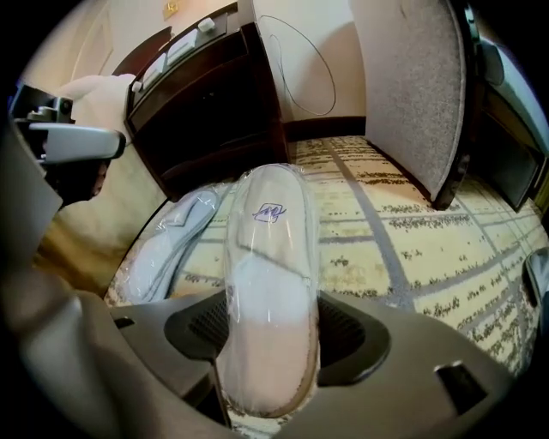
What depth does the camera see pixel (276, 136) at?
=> Approximately 10.0 in
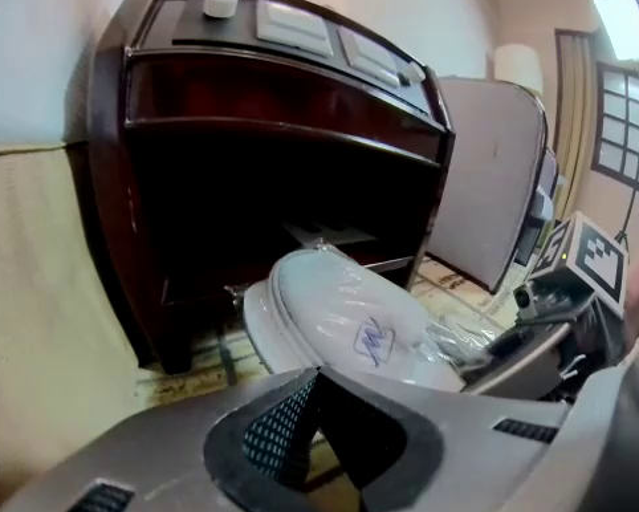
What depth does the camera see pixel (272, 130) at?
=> Approximately 6.8 in
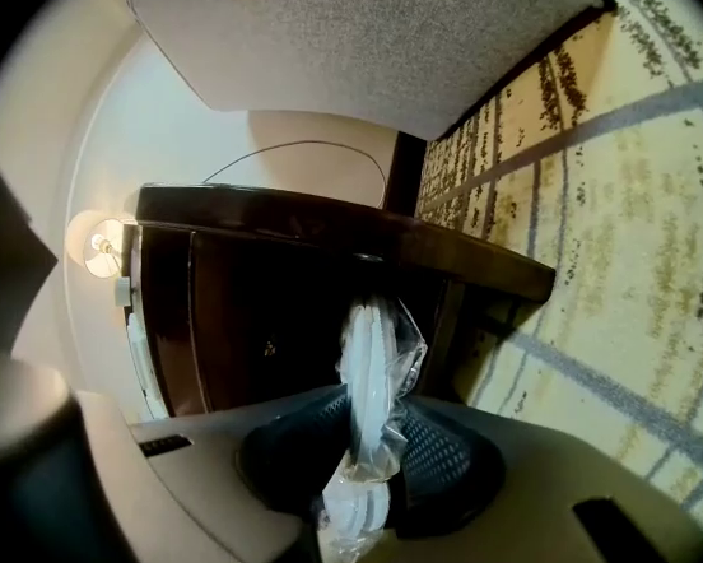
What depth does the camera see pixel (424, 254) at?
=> Approximately 4.7 in
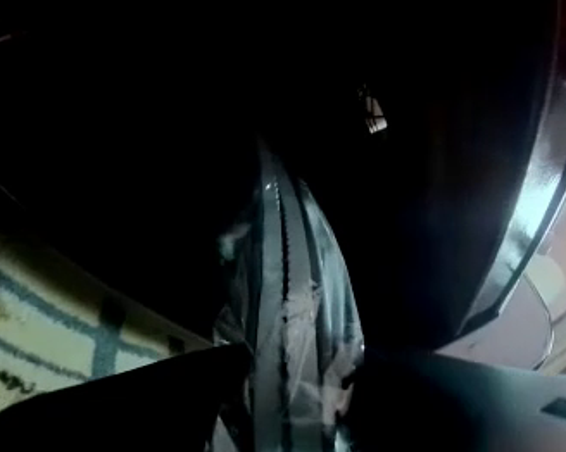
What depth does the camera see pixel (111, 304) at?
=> Approximately 7.9 in
